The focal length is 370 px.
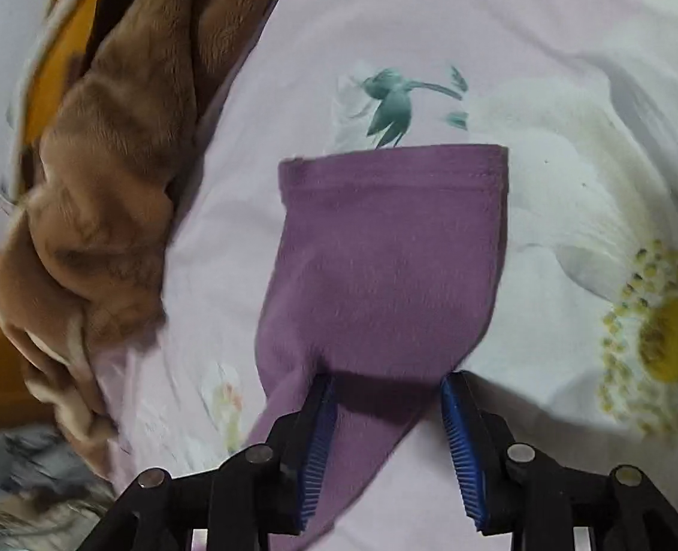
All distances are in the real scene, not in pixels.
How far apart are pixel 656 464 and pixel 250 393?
0.24 m

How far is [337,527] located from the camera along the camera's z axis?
17.5 cm

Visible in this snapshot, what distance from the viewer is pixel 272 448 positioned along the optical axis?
0.08 meters

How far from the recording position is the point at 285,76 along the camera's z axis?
0.750ft

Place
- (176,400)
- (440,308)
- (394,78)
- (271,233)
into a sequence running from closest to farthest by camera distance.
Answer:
(440,308)
(394,78)
(271,233)
(176,400)

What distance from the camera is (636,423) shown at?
80 mm

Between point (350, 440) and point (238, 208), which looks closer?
point (350, 440)

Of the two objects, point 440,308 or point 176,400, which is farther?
point 176,400

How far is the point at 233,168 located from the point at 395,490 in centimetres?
24.0

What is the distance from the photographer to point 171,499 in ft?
0.21

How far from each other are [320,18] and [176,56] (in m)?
0.12

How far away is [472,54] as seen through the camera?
0.13 m

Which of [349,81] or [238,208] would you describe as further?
[238,208]

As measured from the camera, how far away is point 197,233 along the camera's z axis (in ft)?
0.99

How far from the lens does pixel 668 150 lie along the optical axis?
73 mm

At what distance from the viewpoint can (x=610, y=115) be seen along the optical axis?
0.285 feet

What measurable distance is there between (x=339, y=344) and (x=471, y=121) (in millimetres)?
105

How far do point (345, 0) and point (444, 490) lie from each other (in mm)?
279

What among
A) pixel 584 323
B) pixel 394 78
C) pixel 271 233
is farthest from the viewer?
pixel 271 233

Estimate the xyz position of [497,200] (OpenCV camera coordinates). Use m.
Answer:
(0.054, -0.026, 0.116)

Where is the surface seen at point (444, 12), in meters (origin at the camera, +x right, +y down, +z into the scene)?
(0.045, -0.126, 0.136)

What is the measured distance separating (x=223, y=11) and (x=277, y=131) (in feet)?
0.42

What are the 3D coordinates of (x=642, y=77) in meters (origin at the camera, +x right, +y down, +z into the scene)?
(0.096, -0.067, 0.076)
